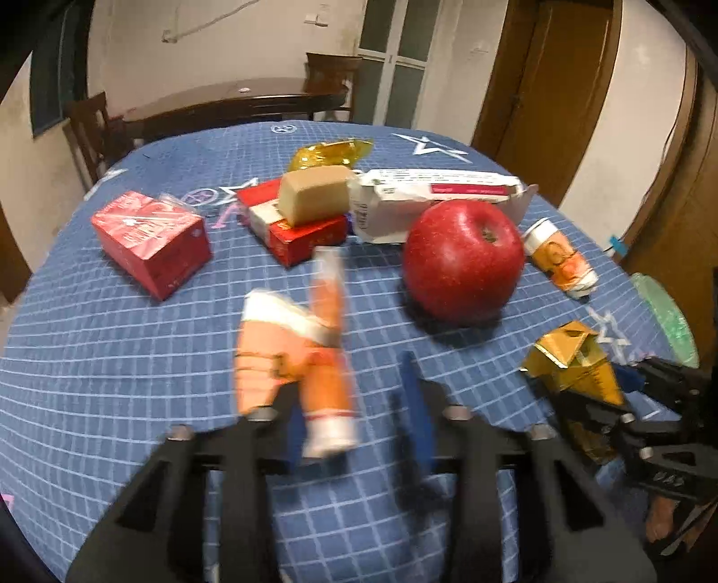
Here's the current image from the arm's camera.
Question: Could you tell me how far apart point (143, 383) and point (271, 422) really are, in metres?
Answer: 0.098m

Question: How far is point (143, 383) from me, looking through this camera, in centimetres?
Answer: 11.2cm

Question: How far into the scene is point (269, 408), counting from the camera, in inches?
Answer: 3.5in

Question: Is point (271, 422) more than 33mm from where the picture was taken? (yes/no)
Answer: yes

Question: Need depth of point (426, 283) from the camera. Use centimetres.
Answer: 15.4cm

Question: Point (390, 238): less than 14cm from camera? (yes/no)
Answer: no

